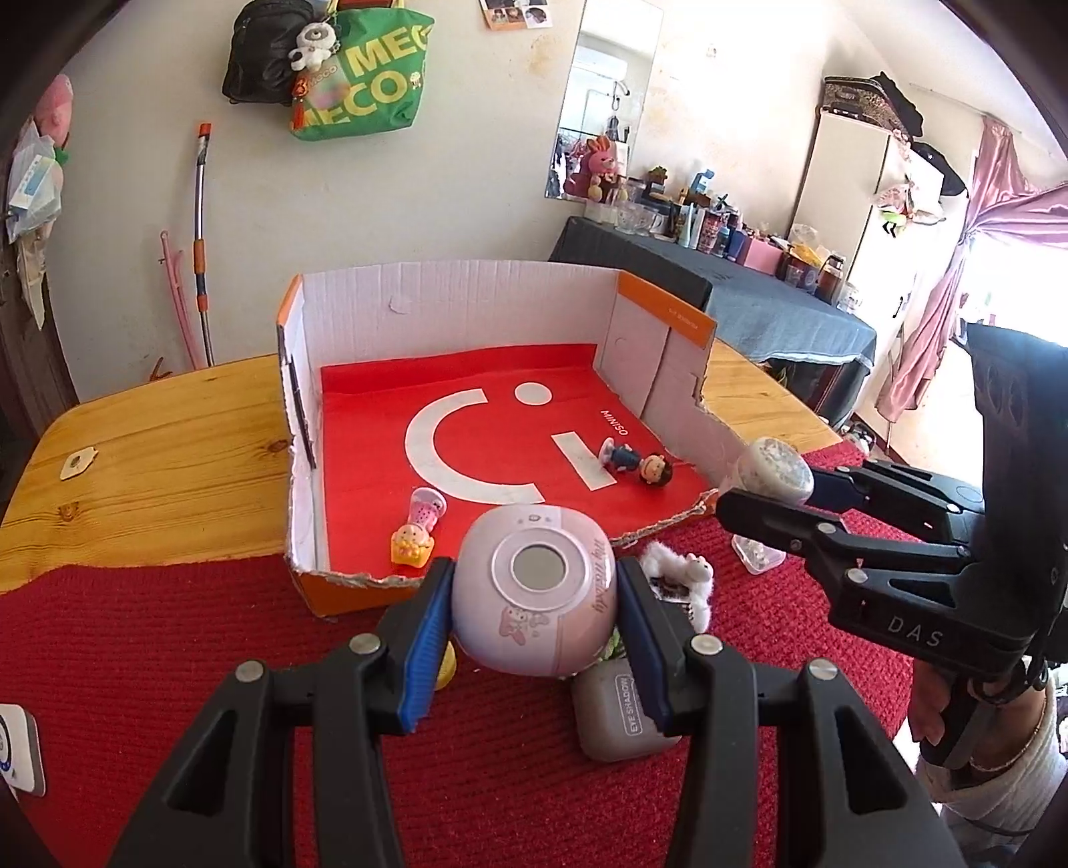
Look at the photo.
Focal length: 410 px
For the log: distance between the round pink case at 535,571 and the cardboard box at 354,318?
26.8 centimeters
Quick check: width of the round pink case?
4.3 centimeters
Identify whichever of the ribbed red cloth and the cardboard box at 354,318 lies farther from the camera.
the cardboard box
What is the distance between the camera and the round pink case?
10.5 centimeters
